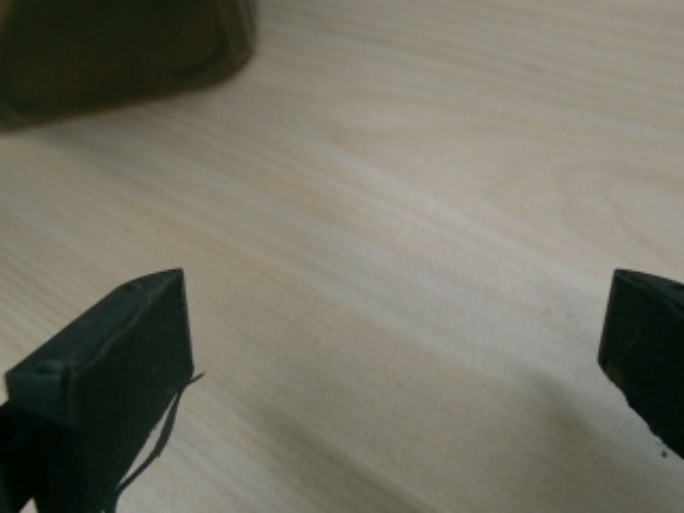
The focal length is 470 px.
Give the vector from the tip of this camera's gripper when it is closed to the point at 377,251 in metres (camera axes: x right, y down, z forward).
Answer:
(-0.001, -0.008, 0.024)

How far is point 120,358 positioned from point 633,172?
14.4 cm

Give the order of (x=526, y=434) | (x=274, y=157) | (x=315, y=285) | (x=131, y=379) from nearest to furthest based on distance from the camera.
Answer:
1. (x=131, y=379)
2. (x=526, y=434)
3. (x=315, y=285)
4. (x=274, y=157)

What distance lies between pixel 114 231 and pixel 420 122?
4.27 inches

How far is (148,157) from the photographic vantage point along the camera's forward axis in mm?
170

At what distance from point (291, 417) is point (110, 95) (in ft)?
0.483

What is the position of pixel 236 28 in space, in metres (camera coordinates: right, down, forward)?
(-0.042, -0.090, 0.184)

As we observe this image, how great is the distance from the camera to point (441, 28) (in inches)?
7.21

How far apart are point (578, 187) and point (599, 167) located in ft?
0.034

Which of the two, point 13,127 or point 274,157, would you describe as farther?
point 13,127

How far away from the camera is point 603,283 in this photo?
0.121 meters

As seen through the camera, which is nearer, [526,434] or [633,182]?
[526,434]

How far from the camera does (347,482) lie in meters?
0.106

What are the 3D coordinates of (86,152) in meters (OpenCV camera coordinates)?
(-0.096, -0.039, 0.176)

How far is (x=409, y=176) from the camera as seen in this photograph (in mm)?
148

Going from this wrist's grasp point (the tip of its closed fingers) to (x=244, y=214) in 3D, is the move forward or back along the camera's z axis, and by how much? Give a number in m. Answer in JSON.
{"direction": "forward", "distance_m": 0.038}

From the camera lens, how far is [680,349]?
71 mm

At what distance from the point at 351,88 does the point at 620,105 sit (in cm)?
9.2

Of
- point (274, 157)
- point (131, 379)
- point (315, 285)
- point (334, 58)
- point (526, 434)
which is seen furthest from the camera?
point (334, 58)

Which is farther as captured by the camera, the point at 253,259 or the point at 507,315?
the point at 253,259

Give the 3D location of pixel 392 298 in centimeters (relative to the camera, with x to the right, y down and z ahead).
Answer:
(1.4, 1.1, 12.8)

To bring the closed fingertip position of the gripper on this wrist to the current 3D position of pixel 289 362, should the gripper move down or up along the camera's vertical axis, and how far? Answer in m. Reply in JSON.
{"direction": "down", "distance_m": 0.021}

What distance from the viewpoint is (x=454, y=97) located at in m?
0.163

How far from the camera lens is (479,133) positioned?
0.153m

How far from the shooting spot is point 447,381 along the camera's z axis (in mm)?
114

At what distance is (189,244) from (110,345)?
8.5 cm

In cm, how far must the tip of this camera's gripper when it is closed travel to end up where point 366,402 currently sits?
3.0
